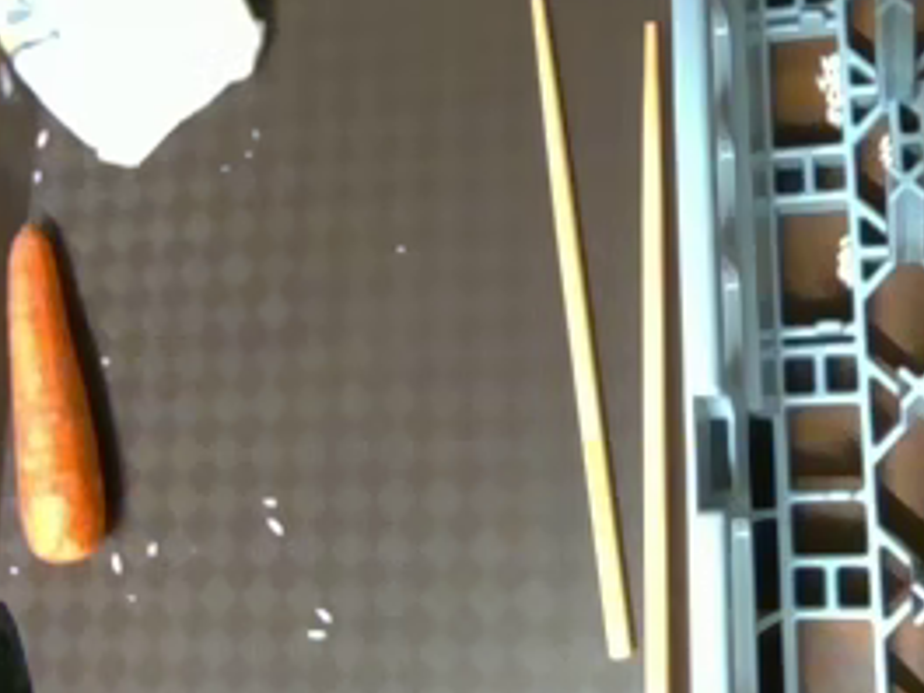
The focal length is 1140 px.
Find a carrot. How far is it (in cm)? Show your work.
Pixel: (57, 446)
Edge pixels: (36, 225), (66, 563)
Apparent span = √((66 - 36)² + (563 - 225)²) = 339 px
True span ≈ 13.5 cm
Distance = focal length × true span / apparent span = 1140 × 13.5 / 339 = 45.4 cm
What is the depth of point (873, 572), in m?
0.350
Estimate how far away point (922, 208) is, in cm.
36.5
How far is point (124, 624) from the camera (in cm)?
42.4
